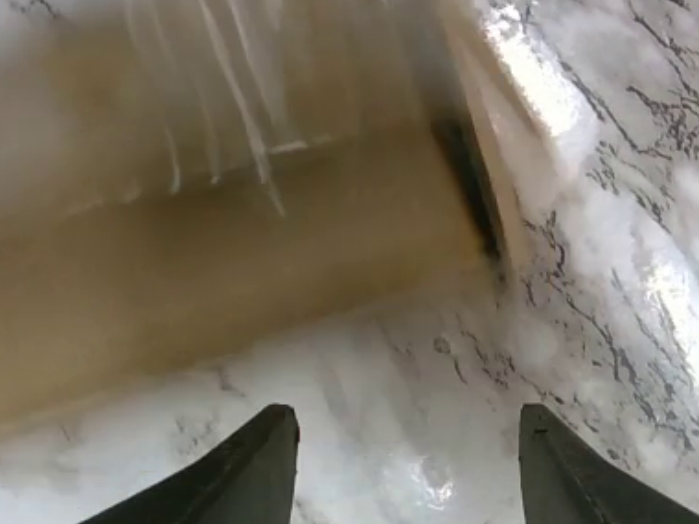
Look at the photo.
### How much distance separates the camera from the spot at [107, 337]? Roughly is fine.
Somewhere near 19cm.

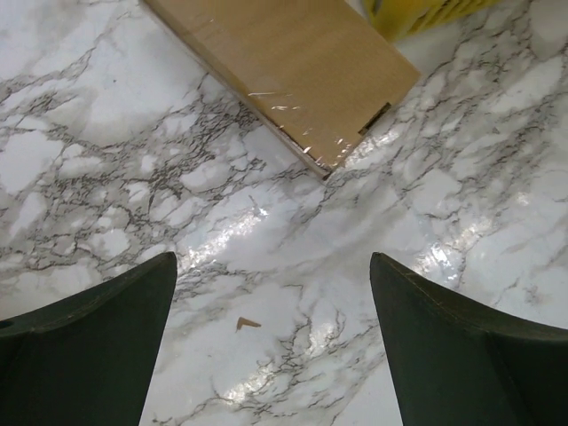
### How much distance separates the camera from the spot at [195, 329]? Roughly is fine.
Somewhere near 28cm.

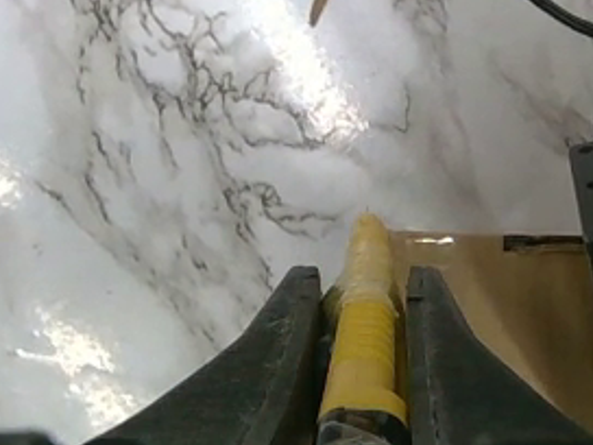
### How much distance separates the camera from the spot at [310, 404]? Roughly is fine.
Somewhere near 11cm.

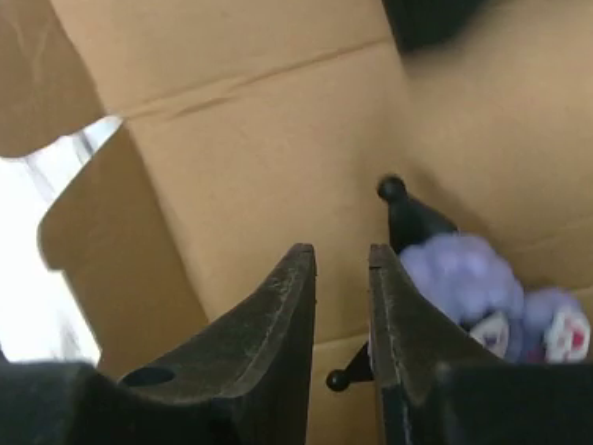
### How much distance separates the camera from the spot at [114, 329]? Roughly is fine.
Somewhere near 19cm.

